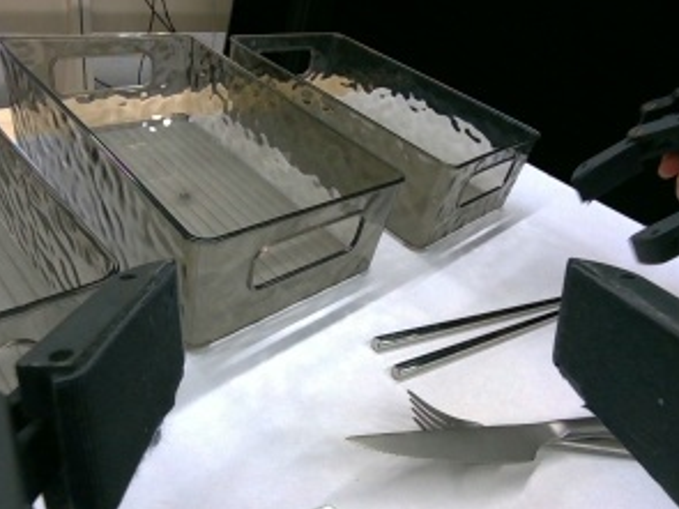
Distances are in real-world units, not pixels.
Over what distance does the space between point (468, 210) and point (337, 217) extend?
17.2cm

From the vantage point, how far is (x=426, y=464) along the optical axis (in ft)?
0.81

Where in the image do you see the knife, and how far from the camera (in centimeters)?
(463,443), 23.5 centimeters

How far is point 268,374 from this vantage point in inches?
10.42

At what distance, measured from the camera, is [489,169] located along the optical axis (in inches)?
15.61

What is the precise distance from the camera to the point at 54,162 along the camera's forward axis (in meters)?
0.33

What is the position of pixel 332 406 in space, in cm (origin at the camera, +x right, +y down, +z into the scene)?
(-0.4, 7.8, 25.9)

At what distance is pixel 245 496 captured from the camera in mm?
212

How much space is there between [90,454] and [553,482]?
0.25 m

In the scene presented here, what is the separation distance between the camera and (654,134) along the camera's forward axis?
0.29m

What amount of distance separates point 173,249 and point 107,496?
17.3 cm

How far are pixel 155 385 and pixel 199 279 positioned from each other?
154mm

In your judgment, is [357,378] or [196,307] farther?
[357,378]

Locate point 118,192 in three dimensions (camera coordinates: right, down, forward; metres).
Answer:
(-0.116, -0.033, 0.260)

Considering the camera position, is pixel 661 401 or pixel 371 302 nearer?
pixel 661 401

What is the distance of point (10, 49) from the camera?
1.123 feet

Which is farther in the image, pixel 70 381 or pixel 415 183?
pixel 415 183

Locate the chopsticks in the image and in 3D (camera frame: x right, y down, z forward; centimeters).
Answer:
(461, 346), at (7.7, 5.8, 31.7)

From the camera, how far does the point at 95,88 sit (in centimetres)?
40.6
